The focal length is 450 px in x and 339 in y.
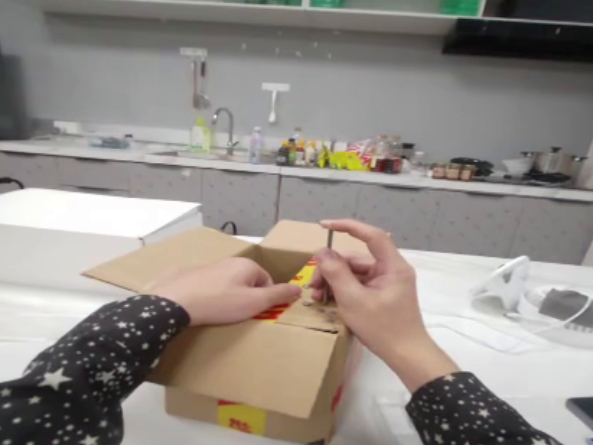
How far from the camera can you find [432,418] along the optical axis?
0.937 ft

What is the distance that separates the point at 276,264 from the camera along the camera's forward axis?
55.7cm

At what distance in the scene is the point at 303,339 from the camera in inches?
12.44

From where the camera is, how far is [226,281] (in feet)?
1.112

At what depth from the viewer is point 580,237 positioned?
232.3cm

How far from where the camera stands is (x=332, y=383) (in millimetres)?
341

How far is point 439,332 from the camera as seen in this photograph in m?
0.606

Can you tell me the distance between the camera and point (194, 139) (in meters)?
2.930

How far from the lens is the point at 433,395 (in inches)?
11.41
